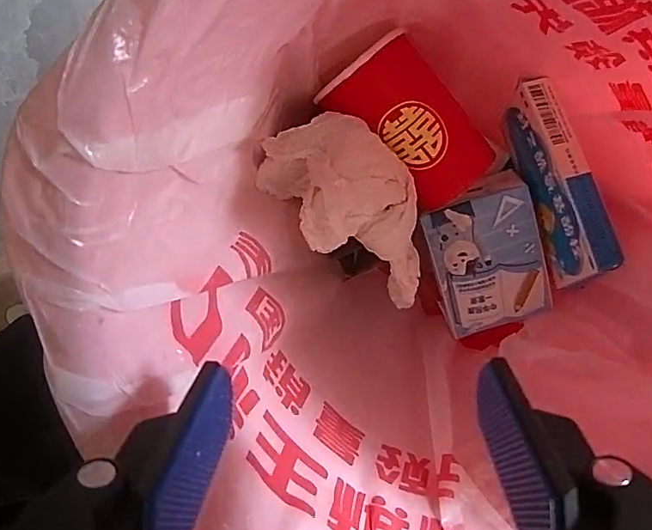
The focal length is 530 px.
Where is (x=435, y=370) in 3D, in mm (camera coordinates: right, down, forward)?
(60, 59, 284)

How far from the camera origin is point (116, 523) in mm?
73

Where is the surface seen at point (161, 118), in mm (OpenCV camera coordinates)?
(-38, -33, 113)

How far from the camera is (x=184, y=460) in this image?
9.2cm

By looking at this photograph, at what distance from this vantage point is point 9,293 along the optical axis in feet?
1.117

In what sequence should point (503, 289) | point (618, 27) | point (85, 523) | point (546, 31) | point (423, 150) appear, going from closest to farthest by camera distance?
1. point (85, 523)
2. point (618, 27)
3. point (546, 31)
4. point (423, 150)
5. point (503, 289)

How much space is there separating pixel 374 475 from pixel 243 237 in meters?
0.113

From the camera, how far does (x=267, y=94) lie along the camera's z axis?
18.4 centimetres

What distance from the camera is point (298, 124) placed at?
253 mm

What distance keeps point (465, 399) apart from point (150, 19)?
0.233 meters

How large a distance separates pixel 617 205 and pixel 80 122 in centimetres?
25.8

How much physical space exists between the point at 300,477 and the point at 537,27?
0.214 meters

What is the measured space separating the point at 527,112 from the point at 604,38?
0.076 m

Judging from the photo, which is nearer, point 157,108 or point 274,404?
point 157,108

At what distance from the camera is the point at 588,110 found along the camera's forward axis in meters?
0.242

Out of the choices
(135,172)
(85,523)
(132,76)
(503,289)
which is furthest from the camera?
(503,289)

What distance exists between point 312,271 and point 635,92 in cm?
18.3

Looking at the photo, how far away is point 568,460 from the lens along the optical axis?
7.9 centimetres

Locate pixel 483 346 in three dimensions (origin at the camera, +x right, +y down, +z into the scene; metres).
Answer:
(0.096, 0.050, 0.311)

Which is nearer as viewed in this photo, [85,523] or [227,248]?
[85,523]

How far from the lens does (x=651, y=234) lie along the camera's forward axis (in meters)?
0.229

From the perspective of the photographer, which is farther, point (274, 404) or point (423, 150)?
point (423, 150)

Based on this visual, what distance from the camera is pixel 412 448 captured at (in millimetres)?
231
